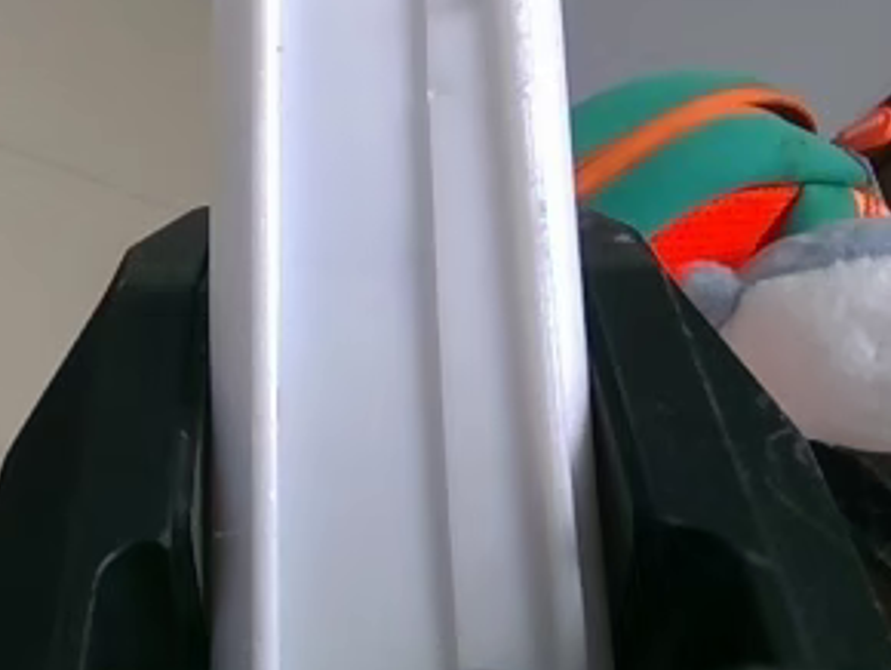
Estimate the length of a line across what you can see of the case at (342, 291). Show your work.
Actual size ≈ 2.8 cm
Edge pixels: (212, 300), (577, 275)
Size in pixels = sqrt((577 - 212)^2 + (300 - 275)^2) = 366 px
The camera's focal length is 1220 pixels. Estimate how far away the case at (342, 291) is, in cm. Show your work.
Distance from the camera = focal length * actual size / size in pixels = 1220 * 2.8 / 366 = 9.3 cm
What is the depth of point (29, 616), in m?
0.07
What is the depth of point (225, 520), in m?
0.09
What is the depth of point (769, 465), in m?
0.08
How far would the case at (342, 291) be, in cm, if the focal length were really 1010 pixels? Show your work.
Distance from the camera = focal length * actual size / size in pixels = 1010 * 2.8 / 366 = 7.7 cm
